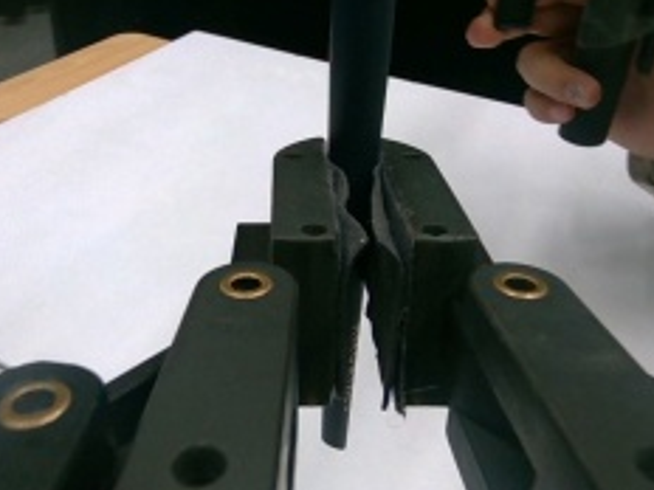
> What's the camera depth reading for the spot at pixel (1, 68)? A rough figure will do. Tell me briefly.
Around 202 cm.
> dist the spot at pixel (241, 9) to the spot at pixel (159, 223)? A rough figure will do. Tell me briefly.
Around 87 cm, point to point.
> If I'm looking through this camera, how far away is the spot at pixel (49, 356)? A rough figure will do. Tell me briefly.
The spot at pixel (49, 356) sits about 29 cm away.
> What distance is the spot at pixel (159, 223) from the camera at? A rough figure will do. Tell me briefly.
Around 38 cm.
